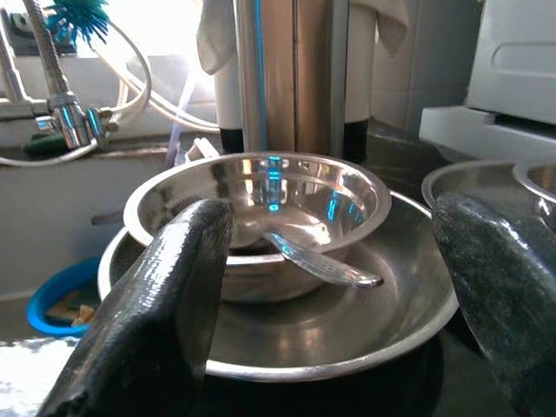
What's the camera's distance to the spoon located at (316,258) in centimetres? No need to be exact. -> 14
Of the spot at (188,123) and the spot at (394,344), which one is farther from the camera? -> spot at (188,123)
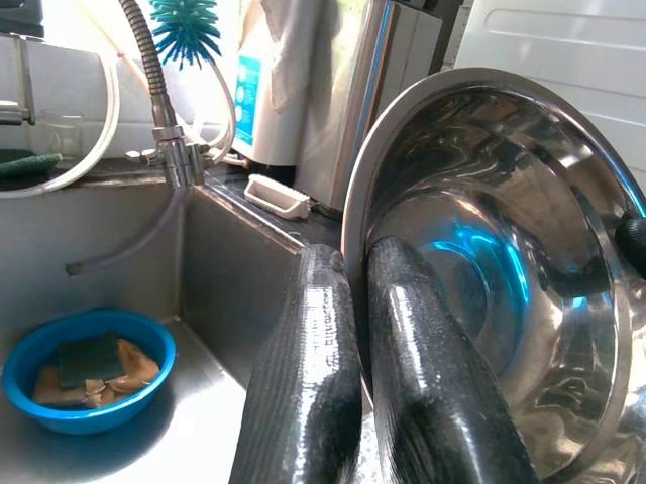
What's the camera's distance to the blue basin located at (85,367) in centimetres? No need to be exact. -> 44
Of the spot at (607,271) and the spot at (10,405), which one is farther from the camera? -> spot at (10,405)
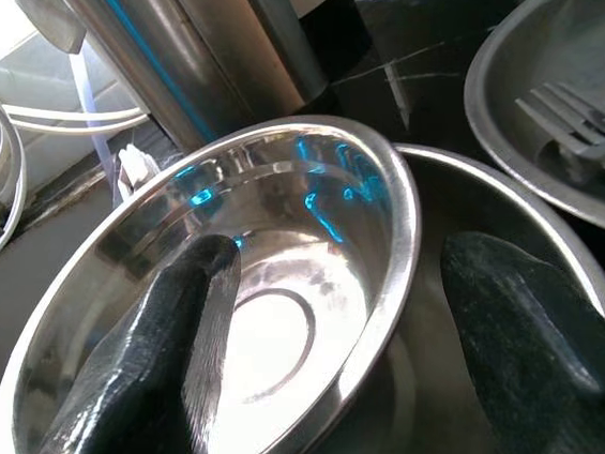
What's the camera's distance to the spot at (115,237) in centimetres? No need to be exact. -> 17
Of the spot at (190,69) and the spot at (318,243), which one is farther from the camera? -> spot at (190,69)
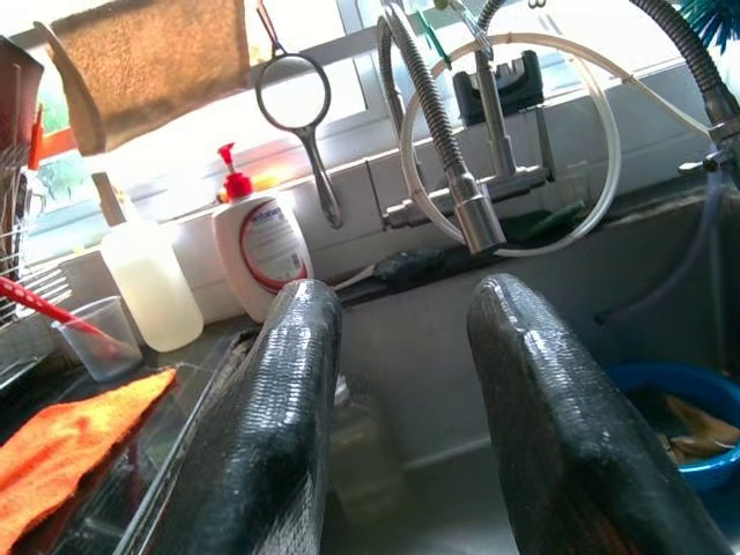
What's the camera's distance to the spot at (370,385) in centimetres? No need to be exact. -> 50
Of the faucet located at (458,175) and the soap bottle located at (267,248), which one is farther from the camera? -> soap bottle
